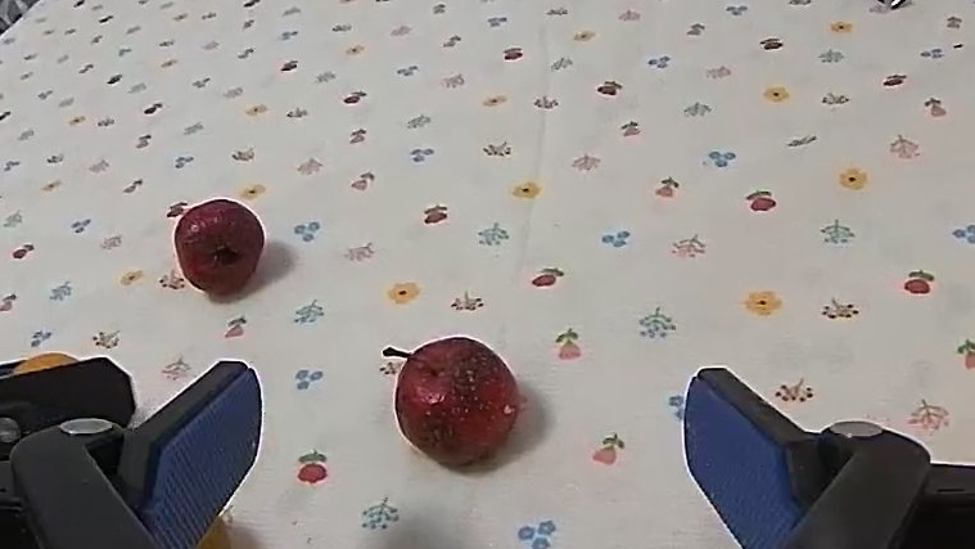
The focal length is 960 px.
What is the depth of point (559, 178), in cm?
26.6
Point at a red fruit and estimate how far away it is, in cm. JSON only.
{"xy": [456, 401], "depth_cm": 18.4}
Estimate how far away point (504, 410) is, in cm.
18.8
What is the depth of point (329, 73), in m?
0.35
